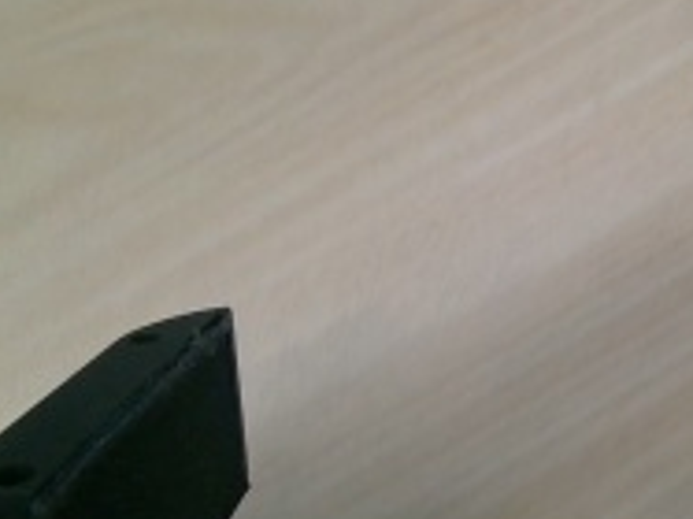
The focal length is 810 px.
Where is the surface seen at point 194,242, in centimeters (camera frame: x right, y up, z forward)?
(-2.6, 0.3, 15.1)

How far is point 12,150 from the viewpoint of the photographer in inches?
6.62

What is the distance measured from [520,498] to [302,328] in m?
0.046

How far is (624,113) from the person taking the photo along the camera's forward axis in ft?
0.483

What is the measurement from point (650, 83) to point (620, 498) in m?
0.081

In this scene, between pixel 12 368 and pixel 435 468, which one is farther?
pixel 12 368

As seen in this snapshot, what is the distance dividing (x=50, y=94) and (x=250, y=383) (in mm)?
76

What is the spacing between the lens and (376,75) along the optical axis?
0.162 m

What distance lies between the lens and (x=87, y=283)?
15.1 cm

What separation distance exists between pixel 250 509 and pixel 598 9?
11.6 centimetres

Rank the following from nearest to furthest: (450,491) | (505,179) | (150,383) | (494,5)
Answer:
(150,383)
(450,491)
(505,179)
(494,5)

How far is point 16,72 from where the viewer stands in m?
0.178

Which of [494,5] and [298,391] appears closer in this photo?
[298,391]

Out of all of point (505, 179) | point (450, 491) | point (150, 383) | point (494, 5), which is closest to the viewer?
point (150, 383)

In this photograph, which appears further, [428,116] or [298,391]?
[428,116]

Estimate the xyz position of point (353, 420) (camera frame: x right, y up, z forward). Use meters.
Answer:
(0.002, -0.026, 0.129)

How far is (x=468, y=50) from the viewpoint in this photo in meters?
0.161

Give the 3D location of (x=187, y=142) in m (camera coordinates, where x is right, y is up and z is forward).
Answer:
(-0.028, 0.022, 0.162)

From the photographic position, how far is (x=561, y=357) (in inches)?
4.99

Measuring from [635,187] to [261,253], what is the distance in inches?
2.66

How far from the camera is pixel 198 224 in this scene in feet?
0.500

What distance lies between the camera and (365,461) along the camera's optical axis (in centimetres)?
12.5

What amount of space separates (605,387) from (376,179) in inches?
2.22
